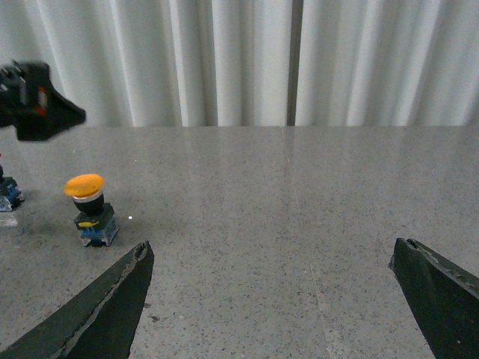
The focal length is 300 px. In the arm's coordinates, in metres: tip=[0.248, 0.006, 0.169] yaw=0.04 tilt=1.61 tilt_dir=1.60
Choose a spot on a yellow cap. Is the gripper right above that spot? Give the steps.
Yellow cap: pixel (85, 185)
Where the gripper would land: below the picture
Gap right in the picture ≈ -0.164 m
Gap up in the picture ≈ 0.184 m
Picture right, in the arm's axes = (cos(yaw), sin(yaw)) = (cos(0.04), sin(0.04)) = (0.999, 0.040)
Picture up, in the arm's axes = (-sin(yaw), cos(yaw)) = (-0.040, 0.999)
Move = gap right * picture right + gap up * picture up = -0.164 * (0.999, 0.040) + 0.184 * (-0.040, 0.999) = (-0.171, 0.177) m
New position = tip + move = (0.248, 0.006) + (-0.171, 0.177) = (0.077, 0.183) m
Length of the move = sqrt((-0.171)^2 + 0.177^2) = 0.246 m
Lined up (within 0.02 m)? 0.246 >= 0.02, so no
